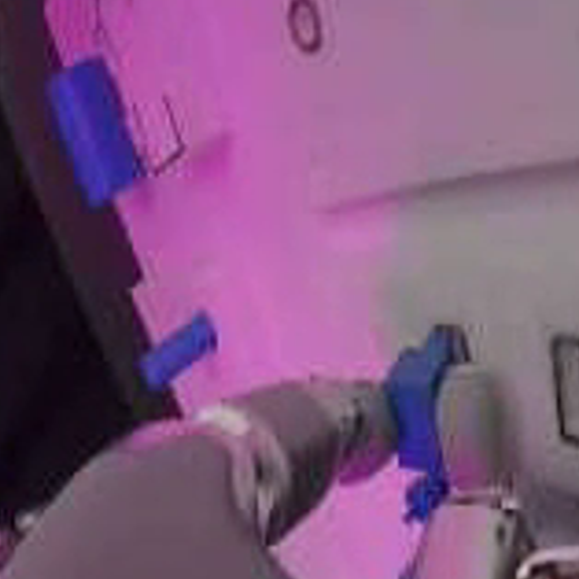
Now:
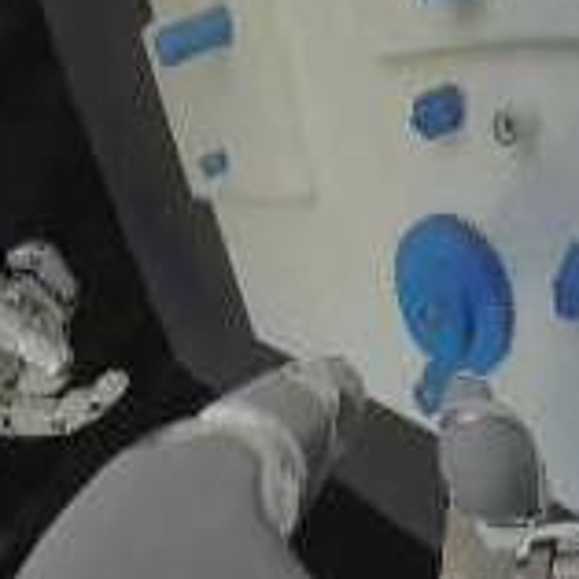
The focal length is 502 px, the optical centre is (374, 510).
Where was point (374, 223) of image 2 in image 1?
[375, 537]
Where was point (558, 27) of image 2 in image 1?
[556, 476]
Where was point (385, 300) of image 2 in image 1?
out of view
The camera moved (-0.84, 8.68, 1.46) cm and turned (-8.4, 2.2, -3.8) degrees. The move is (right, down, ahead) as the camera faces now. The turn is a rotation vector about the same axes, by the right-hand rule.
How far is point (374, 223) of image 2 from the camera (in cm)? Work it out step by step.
Match in image 1: (375, 537)
Lens distortion: too large to triangulate
Estimated depth ≈ 23.1 cm
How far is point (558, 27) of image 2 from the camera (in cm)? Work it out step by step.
Match in image 1: (556, 476)
Lens distortion: too large to triangulate
Estimated depth ≈ 11.1 cm
